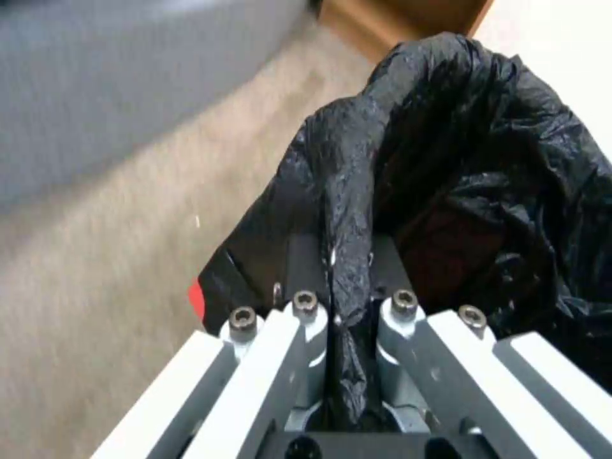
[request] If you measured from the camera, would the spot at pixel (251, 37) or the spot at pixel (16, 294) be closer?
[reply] The spot at pixel (16, 294)
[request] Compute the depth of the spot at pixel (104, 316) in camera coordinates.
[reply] 15.4 in
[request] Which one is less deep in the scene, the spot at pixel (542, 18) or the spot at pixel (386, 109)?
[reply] The spot at pixel (386, 109)
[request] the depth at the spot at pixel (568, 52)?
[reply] 38.3 in
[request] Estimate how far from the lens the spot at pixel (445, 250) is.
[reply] 8.5 in
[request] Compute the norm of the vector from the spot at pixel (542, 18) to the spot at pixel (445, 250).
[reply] 43.5 in
